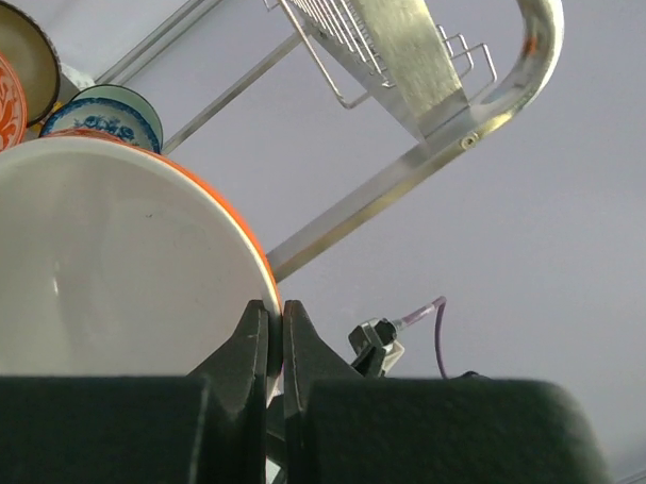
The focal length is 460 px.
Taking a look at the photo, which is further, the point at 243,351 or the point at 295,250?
the point at 295,250

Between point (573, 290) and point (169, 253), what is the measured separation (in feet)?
2.286

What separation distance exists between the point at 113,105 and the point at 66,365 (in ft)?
1.214

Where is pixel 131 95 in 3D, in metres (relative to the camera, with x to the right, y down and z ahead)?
(-0.213, -0.163, 0.492)

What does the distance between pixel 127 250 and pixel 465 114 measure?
0.623 ft

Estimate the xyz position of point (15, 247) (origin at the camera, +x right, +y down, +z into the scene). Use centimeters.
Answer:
(-10.9, 0.2, 15.2)

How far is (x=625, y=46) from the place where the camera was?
68.4 centimetres

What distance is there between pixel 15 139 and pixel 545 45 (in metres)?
0.351

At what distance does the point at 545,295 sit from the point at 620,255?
0.377 feet

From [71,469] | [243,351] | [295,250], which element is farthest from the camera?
[295,250]

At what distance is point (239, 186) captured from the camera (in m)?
0.795

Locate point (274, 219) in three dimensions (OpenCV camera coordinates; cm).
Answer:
(-8.6, -3.9, 78.7)

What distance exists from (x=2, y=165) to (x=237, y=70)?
2.349 ft

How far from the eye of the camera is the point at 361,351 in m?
0.453

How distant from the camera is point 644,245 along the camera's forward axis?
68.5cm

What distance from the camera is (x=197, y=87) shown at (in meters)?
0.803

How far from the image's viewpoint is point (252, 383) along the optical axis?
7.8 centimetres

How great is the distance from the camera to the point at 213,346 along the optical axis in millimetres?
163

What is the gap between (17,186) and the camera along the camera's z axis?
139 millimetres

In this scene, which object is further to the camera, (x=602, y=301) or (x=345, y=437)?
(x=602, y=301)

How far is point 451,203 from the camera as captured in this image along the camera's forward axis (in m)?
0.735

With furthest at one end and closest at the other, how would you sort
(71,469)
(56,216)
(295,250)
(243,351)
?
1. (295,250)
2. (56,216)
3. (243,351)
4. (71,469)

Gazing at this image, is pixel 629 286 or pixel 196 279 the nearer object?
pixel 196 279
